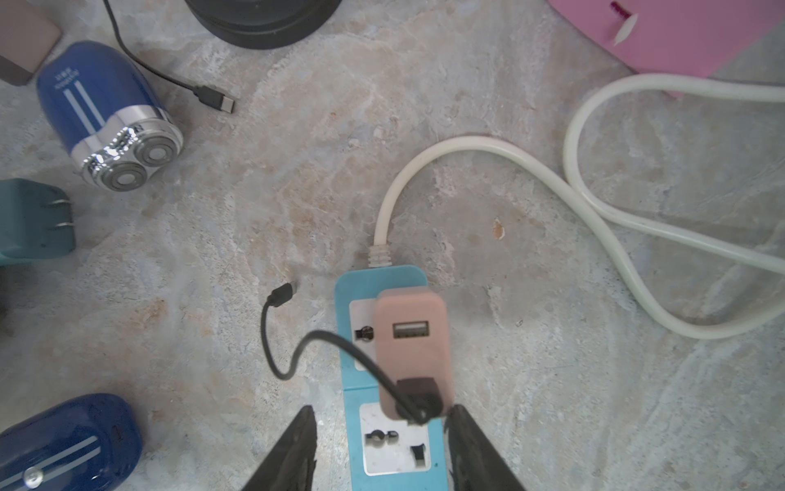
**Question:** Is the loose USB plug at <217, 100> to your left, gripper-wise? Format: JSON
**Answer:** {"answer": true}

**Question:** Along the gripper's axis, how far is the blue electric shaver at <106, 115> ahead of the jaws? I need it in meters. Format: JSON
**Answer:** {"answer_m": 0.099}

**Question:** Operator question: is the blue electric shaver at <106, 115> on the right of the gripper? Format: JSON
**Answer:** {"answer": false}

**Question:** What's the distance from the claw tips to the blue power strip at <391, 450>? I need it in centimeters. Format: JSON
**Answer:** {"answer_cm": 6.4}

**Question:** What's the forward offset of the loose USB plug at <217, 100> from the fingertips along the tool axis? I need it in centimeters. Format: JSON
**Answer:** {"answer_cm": 13.4}

